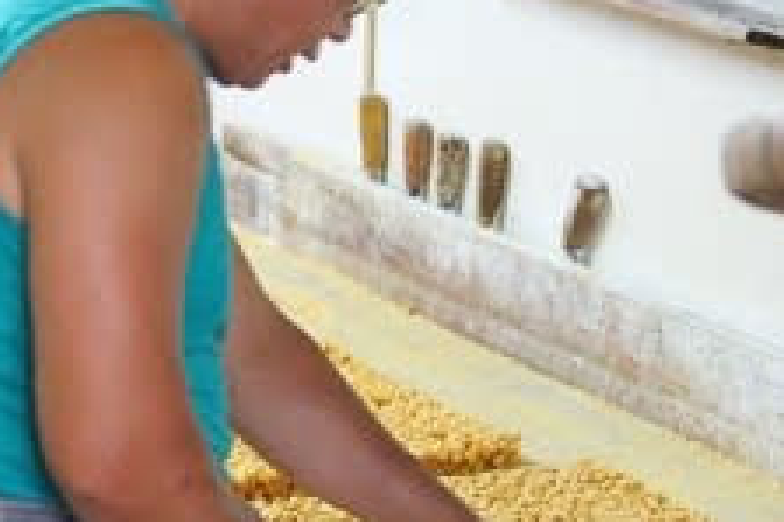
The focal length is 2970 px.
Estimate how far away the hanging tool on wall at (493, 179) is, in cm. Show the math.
Opposite edges: (495, 139), (492, 228)
Physical size ≈ 15.0 cm
Size in pixels = sqrt((495 - 492)^2 + (228 - 139)^2) = 89 px
Distance = focal length * physical size / size in pixels = 2970 * 15.0 / 89 = 500.6 cm
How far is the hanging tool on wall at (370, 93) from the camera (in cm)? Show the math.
Opposite edges: (374, 5), (374, 181)
Physical size ≈ 32.0 cm
Size in pixels = 181 - 5 = 176 px
Distance = focal length * physical size / size in pixels = 2970 * 32.0 / 176 = 540.0 cm
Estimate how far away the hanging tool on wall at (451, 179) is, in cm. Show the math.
Opposite edges: (455, 135), (449, 211)
Physical size ≈ 13.2 cm
Size in pixels = sqrt((455 - 449)^2 + (211 - 135)^2) = 76 px
Distance = focal length * physical size / size in pixels = 2970 * 13.2 / 76 = 515.8 cm
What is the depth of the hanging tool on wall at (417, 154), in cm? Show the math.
Opposite edges: (418, 120), (418, 197)
Physical size ≈ 13.6 cm
Size in pixels = 197 - 120 = 77 px
Distance = focal length * physical size / size in pixels = 2970 * 13.6 / 77 = 524.6 cm
